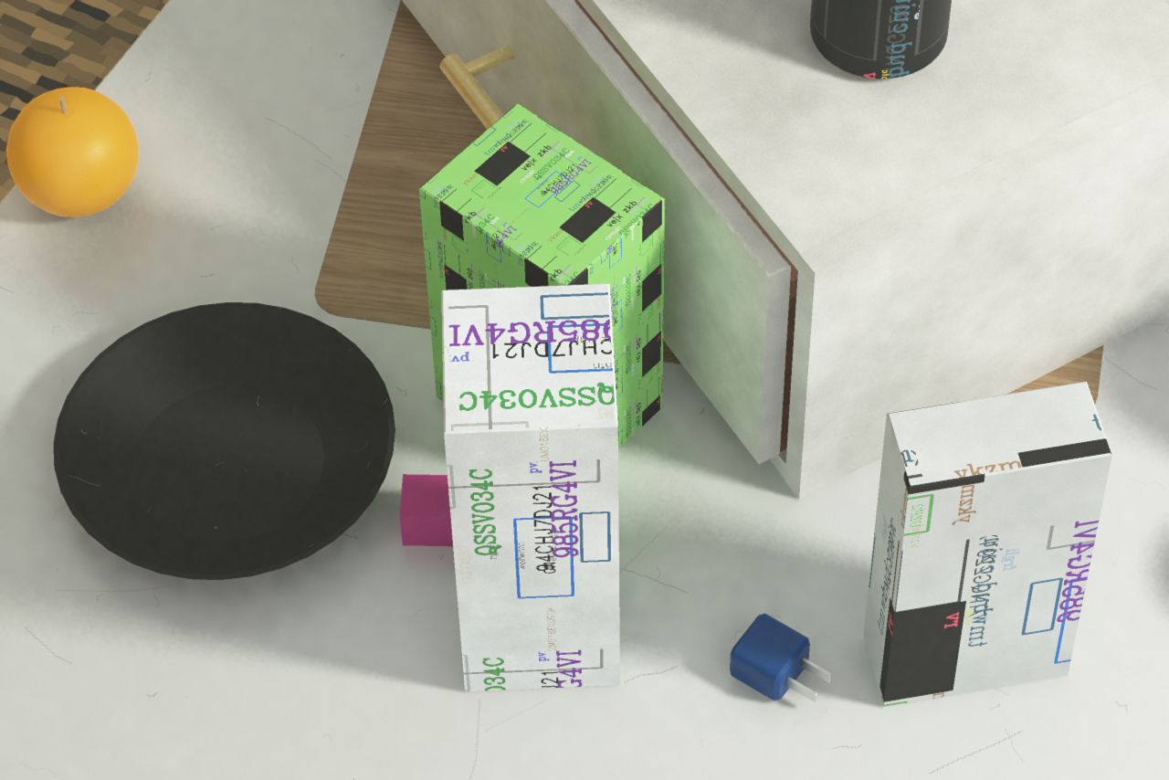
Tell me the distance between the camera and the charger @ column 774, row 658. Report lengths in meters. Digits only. 1.52
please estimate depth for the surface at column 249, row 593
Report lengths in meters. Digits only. 1.57
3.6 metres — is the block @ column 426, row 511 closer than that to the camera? Yep
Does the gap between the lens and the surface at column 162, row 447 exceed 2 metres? Nope
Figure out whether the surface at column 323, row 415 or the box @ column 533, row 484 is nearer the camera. box @ column 533, row 484
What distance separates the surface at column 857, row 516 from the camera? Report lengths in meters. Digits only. 1.60
